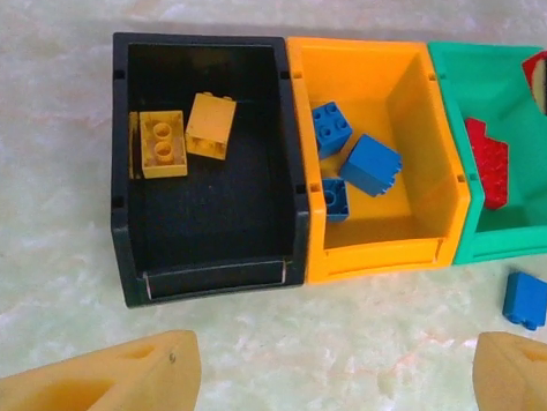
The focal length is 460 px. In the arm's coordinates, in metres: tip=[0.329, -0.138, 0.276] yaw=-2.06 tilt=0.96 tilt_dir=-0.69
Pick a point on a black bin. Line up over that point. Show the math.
Black bin: at (210, 276)
Spot straight below the gripper: (241, 366)
Offset right in the picture ≈ -0.028 m
Offset up in the picture ≈ 0.054 m
Picture right, in the arm's axes = (cos(yaw), sin(yaw)) = (cos(-2.06), sin(-2.06)) = (-0.470, -0.883)
Picture up, in the arm's axes = (-sin(yaw), cos(yaw)) = (0.883, -0.470)
Move = offset right × picture right + offset up × picture up = -0.028 × (-0.470, -0.883) + 0.054 × (0.883, -0.470) = (0.061, -0.001) m
Goal = tip + move = (0.329, -0.138) + (0.061, -0.001) = (0.390, -0.139) m
Distance to move = √(0.061² + (-0.001)²) = 0.061 m
Lined up before the move (within 0.02 m)? 0.061 ≥ 0.02, so no
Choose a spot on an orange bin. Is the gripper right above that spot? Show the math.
Orange bin: at (382, 254)
Spot straight below the gripper: (241, 366)
Offset right in the picture ≈ 0.094 m
Offset up in the picture ≈ 0.078 m
Picture right, in the arm's axes = (cos(yaw), sin(yaw)) = (cos(-2.06), sin(-2.06)) = (-0.470, -0.883)
Picture up, in the arm's axes = (-sin(yaw), cos(yaw)) = (0.883, -0.470)
Move = offset right × picture right + offset up × picture up = 0.094 × (-0.470, -0.883) + 0.078 × (0.883, -0.470) = (0.025, -0.120) m
Goal = tip + move = (0.329, -0.138) + (0.025, -0.120) = (0.354, -0.258) m
Distance to move = √(0.025² + (-0.120)²) = 0.123 m
Lined up (within 0.02 m)? 0.123 ≥ 0.02, so no
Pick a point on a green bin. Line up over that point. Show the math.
Green bin: at (516, 237)
Spot straight below the gripper: (241, 366)
Offset right in the picture ≈ 0.213 m
Offset up in the picture ≈ 0.102 m
Picture right, in the arm's axes = (cos(yaw), sin(yaw)) = (cos(-2.06), sin(-2.06)) = (-0.470, -0.883)
Picture up, in the arm's axes = (-sin(yaw), cos(yaw)) = (0.883, -0.470)
Move = offset right × picture right + offset up × picture up = 0.213 × (-0.470, -0.883) + 0.102 × (0.883, -0.470) = (-0.010, -0.236) m
Goal = tip + move = (0.329, -0.138) + (-0.010, -0.236) = (0.319, -0.374) m
Distance to move = √((-0.010)² + (-0.236)²) = 0.236 m
Lined up before the move (within 0.02 m)? 0.236 ≥ 0.02, so no
